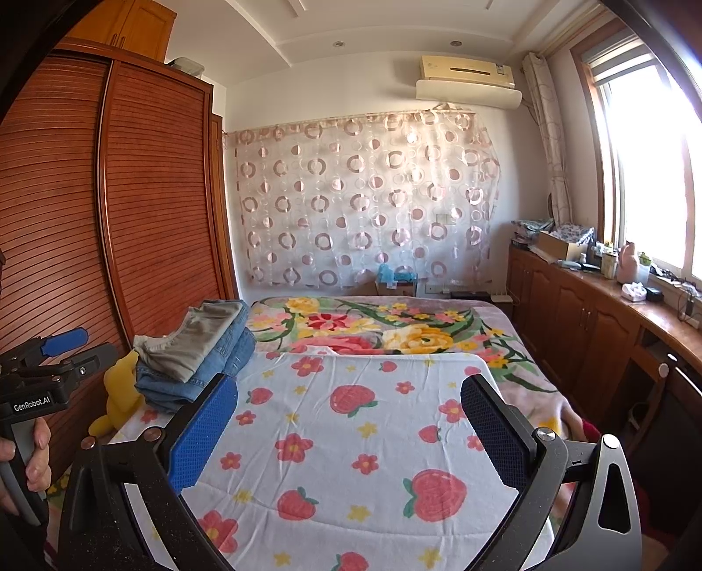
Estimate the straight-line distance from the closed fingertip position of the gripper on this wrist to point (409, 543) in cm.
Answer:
28.2

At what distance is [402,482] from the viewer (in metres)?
0.34

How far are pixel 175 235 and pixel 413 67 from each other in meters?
2.05

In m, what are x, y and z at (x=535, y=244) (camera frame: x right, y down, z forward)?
(1.341, -0.426, 1.700)

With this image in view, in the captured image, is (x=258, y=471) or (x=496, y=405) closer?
(x=496, y=405)

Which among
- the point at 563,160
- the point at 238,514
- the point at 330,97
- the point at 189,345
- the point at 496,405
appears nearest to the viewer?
the point at 496,405

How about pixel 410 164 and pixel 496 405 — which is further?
pixel 410 164

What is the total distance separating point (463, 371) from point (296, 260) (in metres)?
1.94

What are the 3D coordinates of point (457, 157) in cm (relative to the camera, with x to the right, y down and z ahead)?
(80.8, -108.6, 180.7)

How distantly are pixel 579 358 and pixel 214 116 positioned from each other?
2942 millimetres

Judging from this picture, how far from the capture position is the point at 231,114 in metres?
1.93

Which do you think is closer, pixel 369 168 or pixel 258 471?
pixel 258 471

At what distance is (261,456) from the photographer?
0.39 meters

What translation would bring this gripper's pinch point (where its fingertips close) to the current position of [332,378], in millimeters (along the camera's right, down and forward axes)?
(-35, 117, 452)

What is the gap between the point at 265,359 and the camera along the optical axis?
2.151ft

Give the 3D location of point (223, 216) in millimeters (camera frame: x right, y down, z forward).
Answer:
(-1028, -725, 2125)

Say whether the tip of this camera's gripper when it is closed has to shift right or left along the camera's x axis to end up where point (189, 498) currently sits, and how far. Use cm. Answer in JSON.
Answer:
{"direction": "left", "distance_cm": 23.3}

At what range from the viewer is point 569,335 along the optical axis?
1.22 metres

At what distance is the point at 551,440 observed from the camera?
0.07 metres

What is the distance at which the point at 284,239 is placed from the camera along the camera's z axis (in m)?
2.27

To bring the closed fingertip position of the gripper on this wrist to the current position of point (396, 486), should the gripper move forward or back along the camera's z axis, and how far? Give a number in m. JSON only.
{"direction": "forward", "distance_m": 0.201}

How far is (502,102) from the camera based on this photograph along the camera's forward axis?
4.933ft

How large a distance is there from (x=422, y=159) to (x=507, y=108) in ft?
2.86

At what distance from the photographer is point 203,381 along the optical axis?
0.53 metres

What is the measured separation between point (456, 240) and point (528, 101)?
138.4 cm

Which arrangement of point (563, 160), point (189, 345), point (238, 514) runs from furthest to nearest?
1. point (563, 160)
2. point (189, 345)
3. point (238, 514)

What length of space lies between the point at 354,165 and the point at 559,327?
1.79 m
